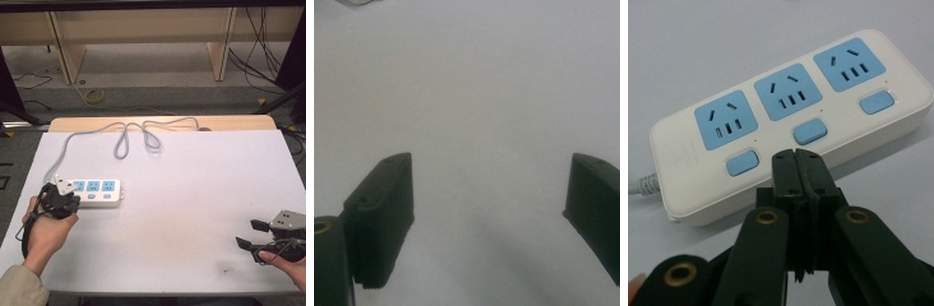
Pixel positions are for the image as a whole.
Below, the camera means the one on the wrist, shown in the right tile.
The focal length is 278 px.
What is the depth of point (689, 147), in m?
0.17
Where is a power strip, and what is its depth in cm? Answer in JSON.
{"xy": [791, 120], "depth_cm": 16.2}
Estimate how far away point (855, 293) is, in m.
0.06
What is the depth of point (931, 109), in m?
0.18
